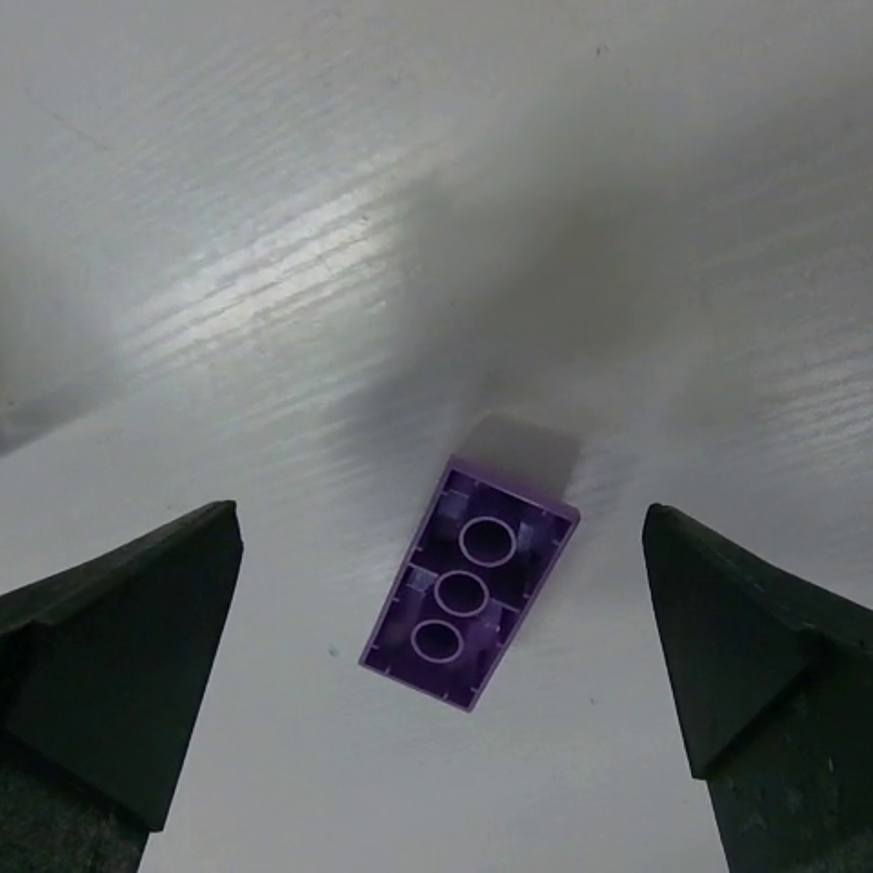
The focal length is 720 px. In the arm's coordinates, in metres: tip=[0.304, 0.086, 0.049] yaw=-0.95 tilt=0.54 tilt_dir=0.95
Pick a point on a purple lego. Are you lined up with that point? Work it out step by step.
Purple lego: pixel (490, 541)
Spot straight below the gripper: (452, 496)
Offset right in the image ≈ 0.009 m
Offset up in the image ≈ -0.011 m
Image right, in the arm's axes = (cos(yaw), sin(yaw)) = (cos(-0.95), sin(-0.95)) = (0.582, -0.813)
Image up, in the arm's axes = (-sin(yaw), cos(yaw)) = (0.813, 0.582)
Move = offset right × image right + offset up × image up = 0.009 × (0.582, -0.813) + (-0.011) × (0.813, 0.582) = (-0.004, -0.014) m
New position = tip + move = (0.304, 0.086) + (-0.004, -0.014) = (0.300, 0.072) m
Length of the move = √((-0.004)² + (-0.014)²) = 0.015 m
Lined up (within 0.02 m)? 0.015 < 0.02, so yes
